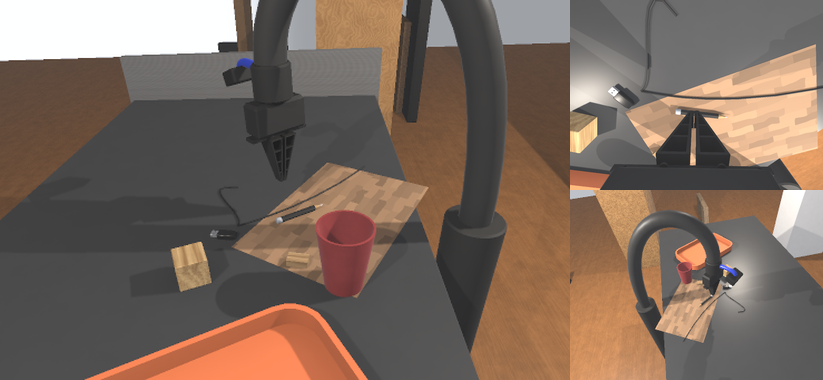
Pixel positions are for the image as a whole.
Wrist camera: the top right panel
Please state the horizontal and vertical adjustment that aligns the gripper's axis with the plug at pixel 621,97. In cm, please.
left: 11.4 and up: 0.5

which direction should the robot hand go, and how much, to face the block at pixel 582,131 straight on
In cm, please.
left: 17.1 and down: 4.1

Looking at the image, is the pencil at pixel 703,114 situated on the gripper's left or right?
right

